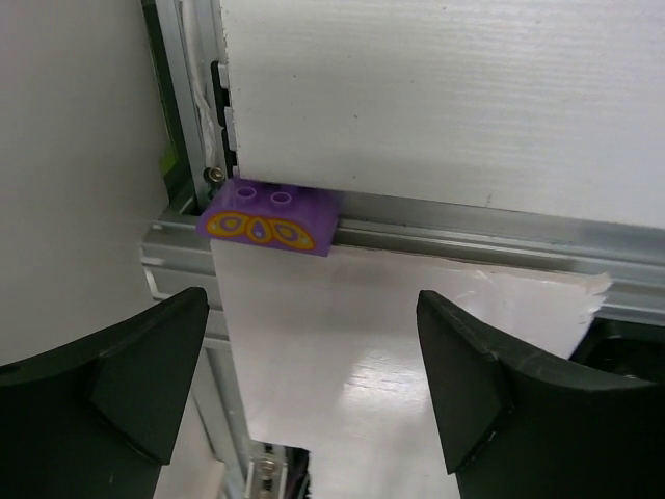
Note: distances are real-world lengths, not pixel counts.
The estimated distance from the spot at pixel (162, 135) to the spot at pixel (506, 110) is 17.6 cm.
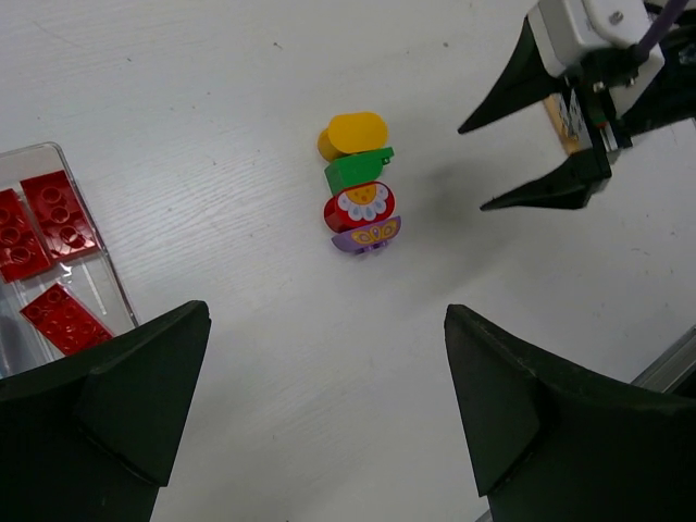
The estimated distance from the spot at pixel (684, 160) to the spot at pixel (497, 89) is 50.3 cm.
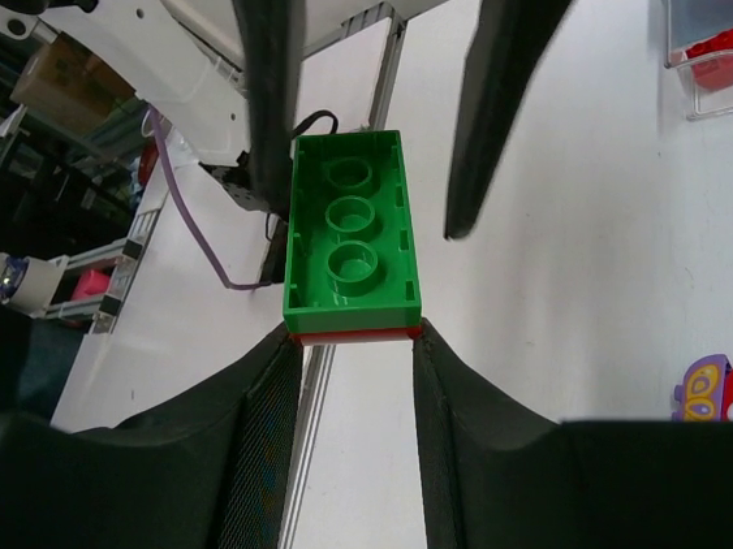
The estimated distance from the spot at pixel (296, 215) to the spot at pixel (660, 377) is 28.4 cm.
